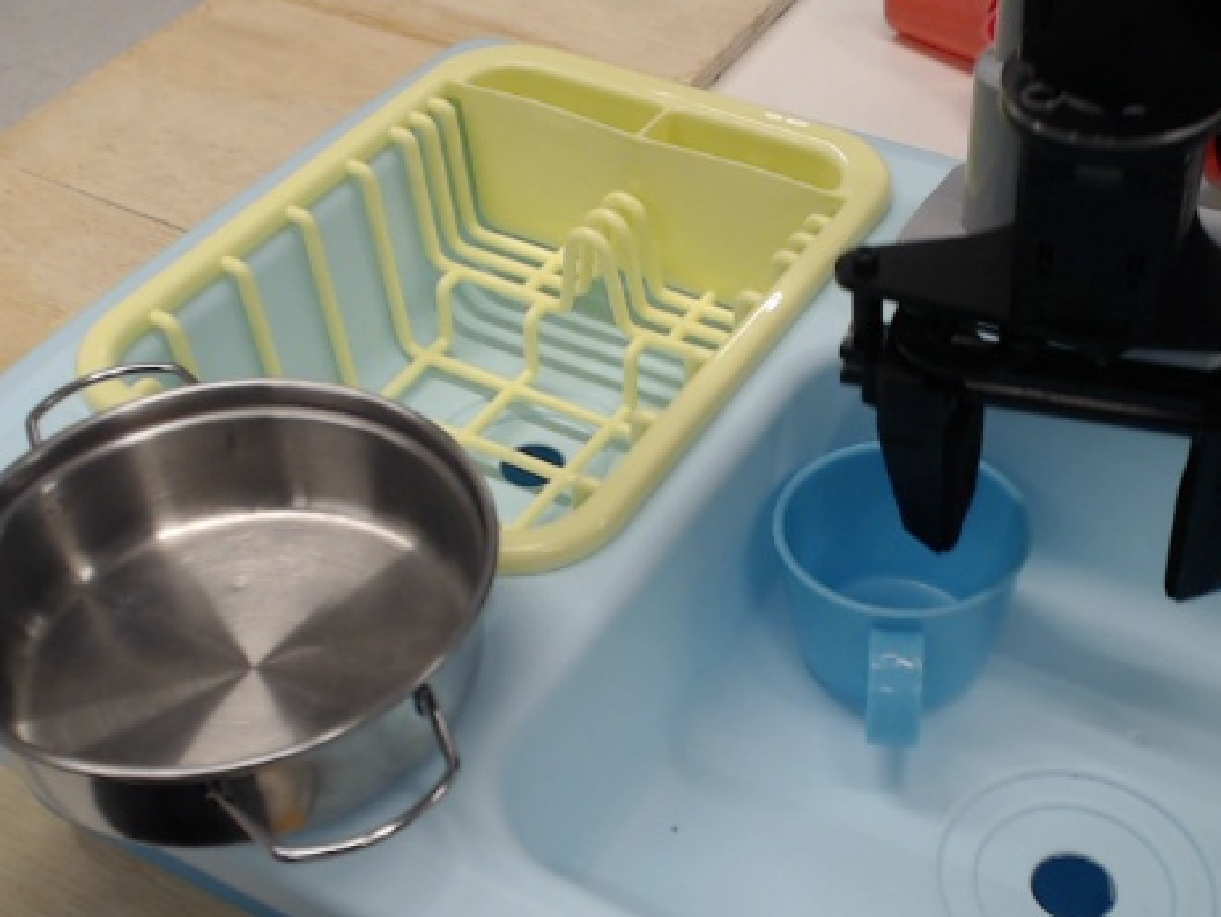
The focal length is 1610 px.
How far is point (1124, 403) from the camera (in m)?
0.32
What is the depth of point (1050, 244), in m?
0.29
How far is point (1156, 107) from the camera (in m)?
0.26
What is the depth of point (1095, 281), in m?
0.29
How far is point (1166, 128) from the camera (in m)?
0.26
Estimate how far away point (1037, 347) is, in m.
0.32
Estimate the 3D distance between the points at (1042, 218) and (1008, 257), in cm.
3.1
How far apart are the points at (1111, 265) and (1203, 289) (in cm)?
2.7
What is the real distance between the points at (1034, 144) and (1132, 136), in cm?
1.7
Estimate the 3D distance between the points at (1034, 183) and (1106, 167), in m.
0.01
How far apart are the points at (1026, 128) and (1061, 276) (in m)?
0.03
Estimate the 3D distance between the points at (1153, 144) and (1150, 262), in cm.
2.9
